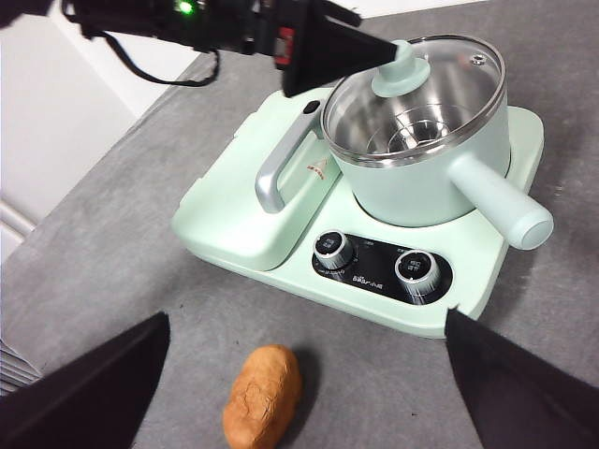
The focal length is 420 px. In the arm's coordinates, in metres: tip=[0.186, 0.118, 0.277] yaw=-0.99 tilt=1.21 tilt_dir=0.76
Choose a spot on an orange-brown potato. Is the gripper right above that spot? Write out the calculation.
Orange-brown potato: pixel (264, 396)
Going straight down, the gripper lands: below the picture
Error right in the picture: about -0.139 m
Error up in the picture: about 0.085 m
Picture right, in the arm's axes = (cos(yaw), sin(yaw)) = (cos(-0.99), sin(-0.99)) = (0.549, -0.836)
Picture up, in the arm's axes = (-sin(yaw), cos(yaw)) = (0.836, 0.549)
Move = error right * picture right + error up * picture up = -0.139 * (0.549, -0.836) + 0.085 * (0.836, 0.549) = (-0.005, 0.163) m
Goal = tip + move = (0.186, 0.118) + (-0.005, 0.163) = (0.181, 0.281) m
Distance to move = sqrt((-0.005)^2 + 0.163^2) = 0.163 m
Lined up (within 0.02 m)? 0.163 >= 0.02, so no
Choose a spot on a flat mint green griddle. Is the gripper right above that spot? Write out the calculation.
Flat mint green griddle: pixel (244, 210)
Going straight down, the gripper lands: below the picture
Error right in the picture: about -0.146 m
Error up in the picture: about 0.262 m
Picture right, in the arm's axes = (cos(yaw), sin(yaw)) = (cos(-0.99), sin(-0.99)) = (0.549, -0.836)
Picture up, in the arm's axes = (-sin(yaw), cos(yaw)) = (0.836, 0.549)
Move = error right * picture right + error up * picture up = -0.146 * (0.549, -0.836) + 0.262 * (0.836, 0.549) = (0.139, 0.266) m
Goal = tip + move = (0.186, 0.118) + (0.139, 0.266) = (0.325, 0.384) m
Distance to move = sqrt(0.139^2 + 0.266^2) = 0.300 m
Lined up (within 0.02 m)? 0.300 >= 0.02, so no
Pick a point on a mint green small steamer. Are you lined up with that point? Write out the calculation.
Mint green small steamer: pixel (421, 179)
Going straight down, the gripper lands: below the picture
Error right in the picture: about 0.037 m
Error up in the picture: about 0.196 m
Picture right, in the arm's axes = (cos(yaw), sin(yaw)) = (cos(-0.99), sin(-0.99)) = (0.549, -0.836)
Picture up, in the arm's axes = (-sin(yaw), cos(yaw)) = (0.836, 0.549)
Move = error right * picture right + error up * picture up = 0.037 * (0.549, -0.836) + 0.196 * (0.836, 0.549) = (0.184, 0.077) m
Goal = tip + move = (0.186, 0.118) + (0.184, 0.077) = (0.370, 0.195) m
Distance to move = sqrt(0.184^2 + 0.077^2) = 0.199 m
Lined up (within 0.02 m)? 0.199 >= 0.02, so no
